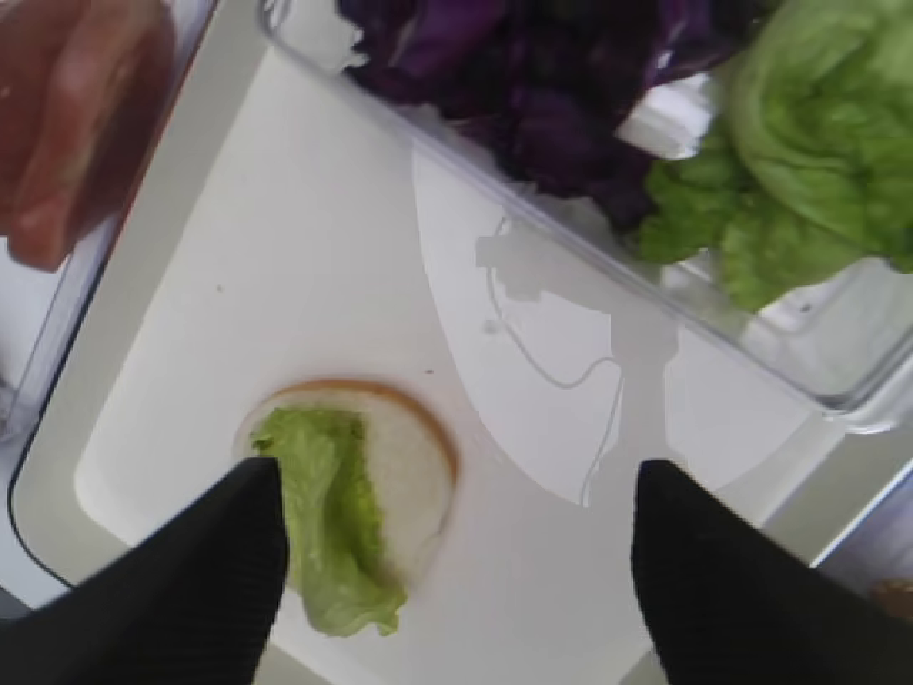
gap fingertips the lettuce located at (344,585): 140 millimetres.
